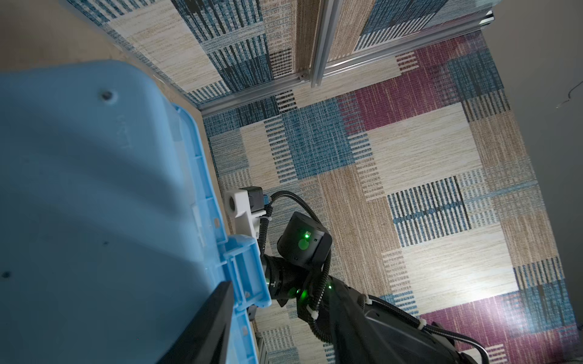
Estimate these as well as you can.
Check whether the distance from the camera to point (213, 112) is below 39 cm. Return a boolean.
False

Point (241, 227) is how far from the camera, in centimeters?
27.2 cm

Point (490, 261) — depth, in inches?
24.4 in

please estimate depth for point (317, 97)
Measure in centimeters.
67.9 cm

